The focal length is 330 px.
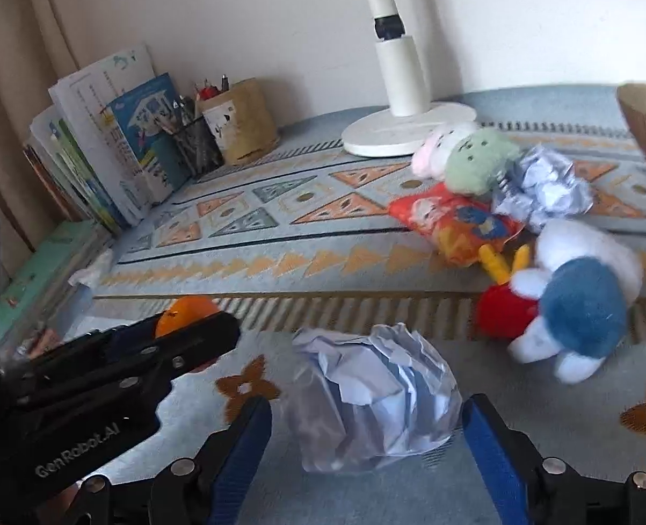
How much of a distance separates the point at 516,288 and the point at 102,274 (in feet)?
1.55

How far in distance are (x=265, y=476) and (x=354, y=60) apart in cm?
48.6

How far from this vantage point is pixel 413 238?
8.20 inches

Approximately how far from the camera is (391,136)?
0.32m

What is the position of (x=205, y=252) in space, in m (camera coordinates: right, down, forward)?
(-0.111, -0.012, 0.302)

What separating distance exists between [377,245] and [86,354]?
0.19 m

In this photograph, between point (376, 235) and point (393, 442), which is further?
point (376, 235)

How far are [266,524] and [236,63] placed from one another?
58.2 cm

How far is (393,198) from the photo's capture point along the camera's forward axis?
25.5 centimetres

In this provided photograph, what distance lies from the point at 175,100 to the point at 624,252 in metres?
0.66

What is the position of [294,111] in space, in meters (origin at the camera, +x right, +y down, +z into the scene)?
(-0.052, -0.247, 0.501)

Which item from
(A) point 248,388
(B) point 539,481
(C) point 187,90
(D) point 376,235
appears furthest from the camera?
(C) point 187,90

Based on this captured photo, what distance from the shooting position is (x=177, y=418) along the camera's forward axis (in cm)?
16.3

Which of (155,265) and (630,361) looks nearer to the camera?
(630,361)

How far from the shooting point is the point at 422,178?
0.27 metres

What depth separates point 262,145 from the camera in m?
0.48

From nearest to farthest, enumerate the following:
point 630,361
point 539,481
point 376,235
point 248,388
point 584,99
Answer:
point 539,481 → point 630,361 → point 248,388 → point 376,235 → point 584,99

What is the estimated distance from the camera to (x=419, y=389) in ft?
0.32

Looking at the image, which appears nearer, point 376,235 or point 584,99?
point 376,235

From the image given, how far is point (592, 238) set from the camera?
102mm

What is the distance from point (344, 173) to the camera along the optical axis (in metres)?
0.33

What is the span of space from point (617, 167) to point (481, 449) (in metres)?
0.28

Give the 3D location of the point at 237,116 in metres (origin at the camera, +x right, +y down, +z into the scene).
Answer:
(-0.126, -0.211, 0.436)
